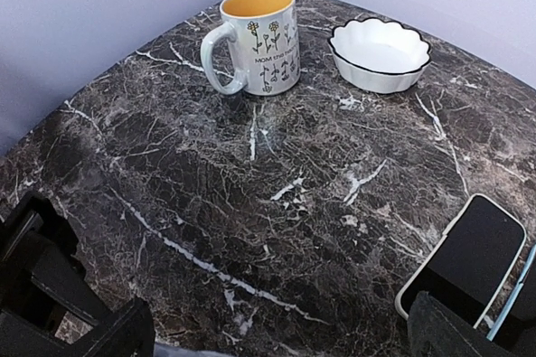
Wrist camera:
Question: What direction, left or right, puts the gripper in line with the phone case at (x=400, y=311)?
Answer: right

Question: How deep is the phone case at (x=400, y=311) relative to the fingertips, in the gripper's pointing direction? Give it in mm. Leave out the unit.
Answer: 85

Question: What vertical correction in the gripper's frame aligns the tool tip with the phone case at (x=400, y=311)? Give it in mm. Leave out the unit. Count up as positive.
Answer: -117

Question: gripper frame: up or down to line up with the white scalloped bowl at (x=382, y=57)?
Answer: up

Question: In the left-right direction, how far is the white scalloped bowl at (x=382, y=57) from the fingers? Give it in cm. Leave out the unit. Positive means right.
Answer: +14.4

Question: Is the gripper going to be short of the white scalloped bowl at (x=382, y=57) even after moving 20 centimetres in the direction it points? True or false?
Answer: true

